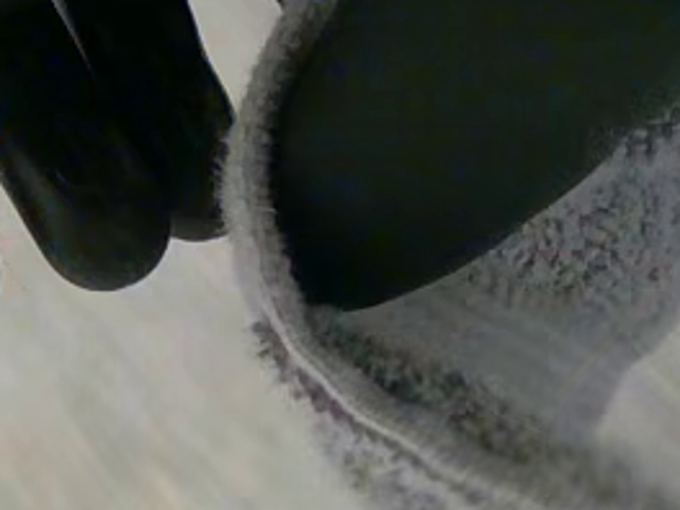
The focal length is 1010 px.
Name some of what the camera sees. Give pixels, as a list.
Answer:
- terry cloth (609, 498)

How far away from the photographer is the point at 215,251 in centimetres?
58.6

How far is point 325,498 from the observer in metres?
0.572

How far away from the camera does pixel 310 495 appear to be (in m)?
0.571

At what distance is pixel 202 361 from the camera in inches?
22.58

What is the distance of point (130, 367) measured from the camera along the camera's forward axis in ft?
1.857
